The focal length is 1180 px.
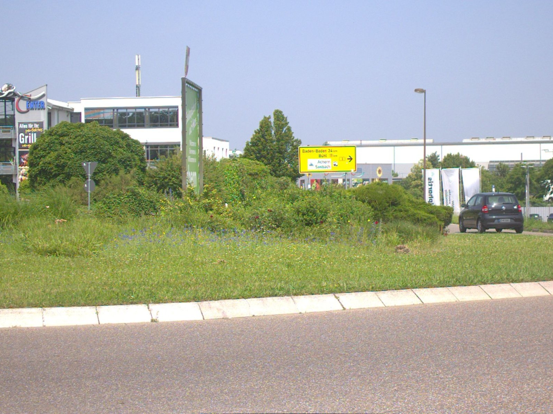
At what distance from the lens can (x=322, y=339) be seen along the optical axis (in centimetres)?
1019

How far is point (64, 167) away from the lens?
59.4 meters

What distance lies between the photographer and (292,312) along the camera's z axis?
12.0 meters

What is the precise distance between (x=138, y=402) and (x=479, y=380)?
2511mm

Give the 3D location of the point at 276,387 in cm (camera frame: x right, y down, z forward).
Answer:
(0, 124, 818)

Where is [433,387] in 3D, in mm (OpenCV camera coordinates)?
(1095, 1247, 8223)

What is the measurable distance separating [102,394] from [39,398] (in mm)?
416

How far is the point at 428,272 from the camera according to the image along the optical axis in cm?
1485

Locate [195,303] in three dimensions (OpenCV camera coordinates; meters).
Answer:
(-0.81, 0.95, 11.75)

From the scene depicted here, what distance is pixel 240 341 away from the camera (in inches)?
401

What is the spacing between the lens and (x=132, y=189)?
56.9m

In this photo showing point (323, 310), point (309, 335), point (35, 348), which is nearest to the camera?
point (35, 348)

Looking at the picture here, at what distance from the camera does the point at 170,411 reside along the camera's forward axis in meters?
7.43

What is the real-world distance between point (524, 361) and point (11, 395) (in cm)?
388

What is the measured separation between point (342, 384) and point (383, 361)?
37.3 inches

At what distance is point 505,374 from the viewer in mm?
8624

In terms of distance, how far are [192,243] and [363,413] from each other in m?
9.62

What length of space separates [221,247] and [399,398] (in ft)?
30.2

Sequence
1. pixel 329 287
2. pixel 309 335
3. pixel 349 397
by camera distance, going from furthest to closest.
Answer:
pixel 329 287 > pixel 309 335 > pixel 349 397

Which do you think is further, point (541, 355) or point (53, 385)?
point (541, 355)

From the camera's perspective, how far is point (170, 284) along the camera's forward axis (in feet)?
42.6

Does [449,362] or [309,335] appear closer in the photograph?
[449,362]
